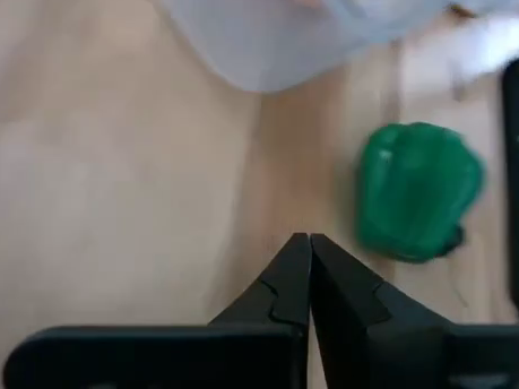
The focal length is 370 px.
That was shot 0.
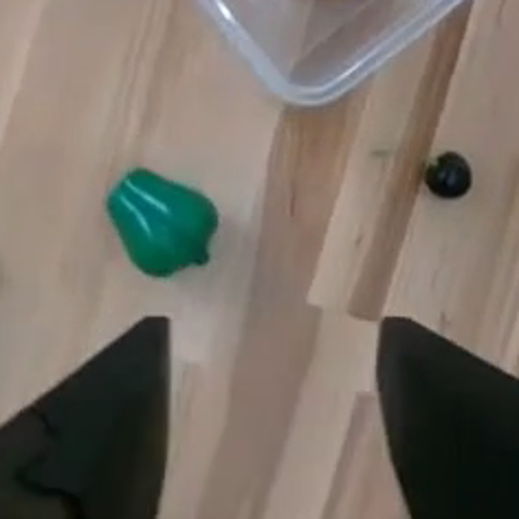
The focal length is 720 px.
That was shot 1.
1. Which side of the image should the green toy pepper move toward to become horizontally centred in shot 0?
Left.
